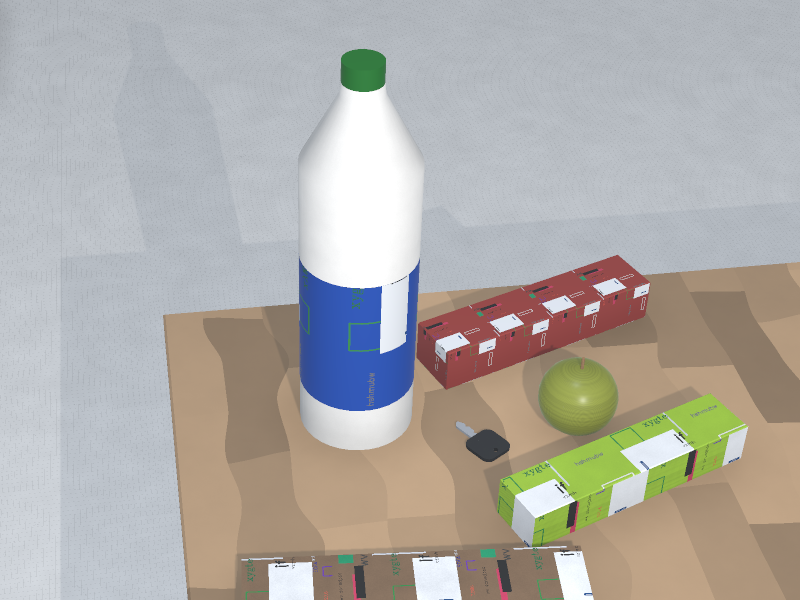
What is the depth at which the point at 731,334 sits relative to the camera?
1.262 meters

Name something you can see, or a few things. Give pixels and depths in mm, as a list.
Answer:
- bottle (359, 263): 1025 mm
- box (620, 470): 1075 mm

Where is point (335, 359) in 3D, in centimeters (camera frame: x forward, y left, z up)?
(108.1, 4.7, -4.3)

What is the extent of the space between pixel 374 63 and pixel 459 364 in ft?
0.984

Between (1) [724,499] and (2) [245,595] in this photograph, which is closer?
(2) [245,595]

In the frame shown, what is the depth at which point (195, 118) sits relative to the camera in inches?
112.41

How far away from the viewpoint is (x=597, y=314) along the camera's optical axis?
123.9cm

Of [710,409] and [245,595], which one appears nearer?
[245,595]

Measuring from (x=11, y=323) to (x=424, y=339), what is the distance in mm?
1303

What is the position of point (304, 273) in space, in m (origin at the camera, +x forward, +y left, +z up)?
(1.059, 0.068, 0.019)

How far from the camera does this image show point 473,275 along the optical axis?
2480mm

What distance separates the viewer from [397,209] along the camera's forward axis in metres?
1.008

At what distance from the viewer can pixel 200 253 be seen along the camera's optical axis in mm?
2504

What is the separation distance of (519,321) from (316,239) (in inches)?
9.55

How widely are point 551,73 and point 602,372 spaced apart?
199.0 cm

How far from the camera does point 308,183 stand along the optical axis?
3.302 ft

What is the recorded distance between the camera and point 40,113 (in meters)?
2.851

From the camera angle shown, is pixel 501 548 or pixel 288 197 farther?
pixel 288 197
